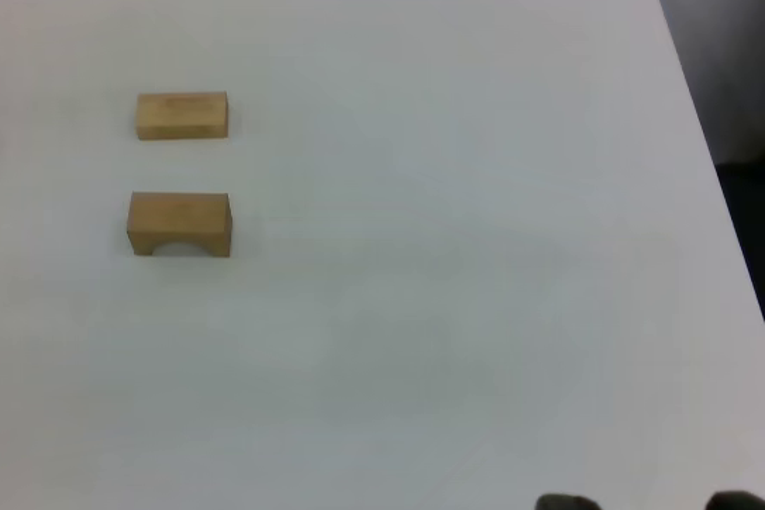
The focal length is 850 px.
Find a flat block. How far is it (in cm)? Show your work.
Position in the image: (182, 117)
Opposite edges: (135, 117), (227, 115)
Apparent span = √((227 - 135)² + (117 - 115)²) = 92 px
Real span ≈ 6.3 cm
Depth = focal length · real span / apparent span = 850 · 6.3 / 92 = 58.2 cm
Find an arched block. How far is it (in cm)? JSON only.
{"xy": [179, 221], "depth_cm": 52.9}
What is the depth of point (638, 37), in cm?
64.9
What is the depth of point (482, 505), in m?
0.475
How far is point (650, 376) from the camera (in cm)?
51.3
